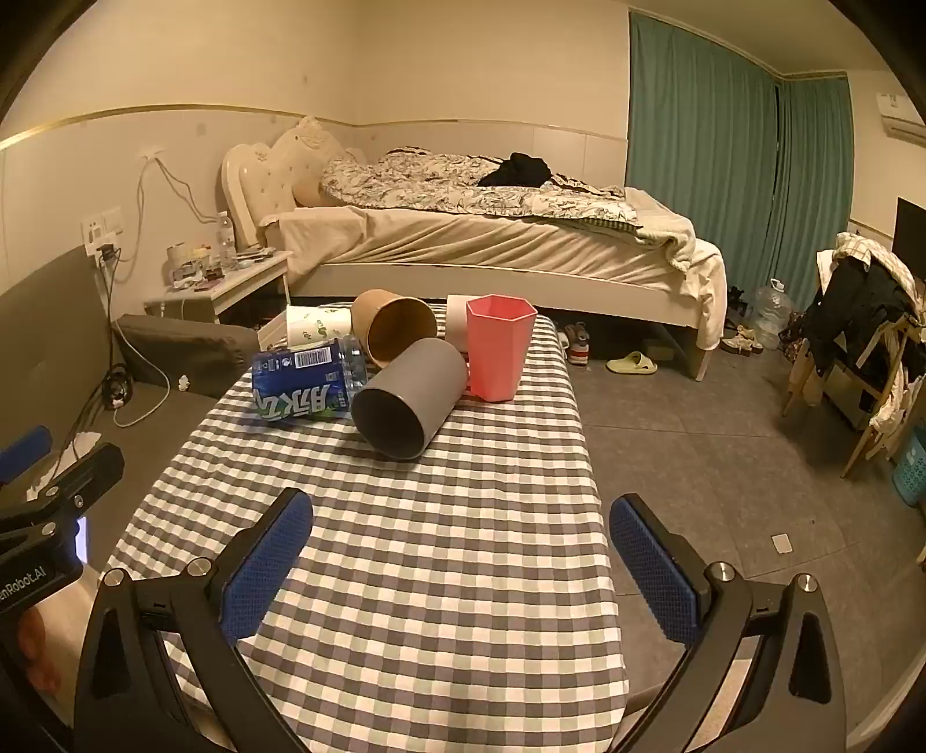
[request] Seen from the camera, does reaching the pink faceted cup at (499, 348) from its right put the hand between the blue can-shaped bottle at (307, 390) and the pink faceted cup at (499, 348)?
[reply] No
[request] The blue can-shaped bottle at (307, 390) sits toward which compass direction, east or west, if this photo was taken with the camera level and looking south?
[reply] East
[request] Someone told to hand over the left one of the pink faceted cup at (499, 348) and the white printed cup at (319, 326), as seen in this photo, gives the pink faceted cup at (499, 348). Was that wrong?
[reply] Yes
